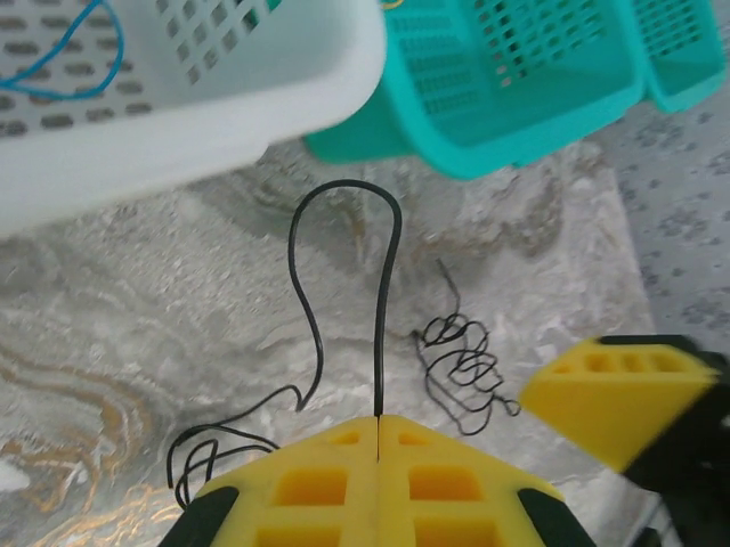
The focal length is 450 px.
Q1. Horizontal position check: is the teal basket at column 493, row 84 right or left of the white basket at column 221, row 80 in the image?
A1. right

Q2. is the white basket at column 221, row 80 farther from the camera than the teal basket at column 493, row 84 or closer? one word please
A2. closer

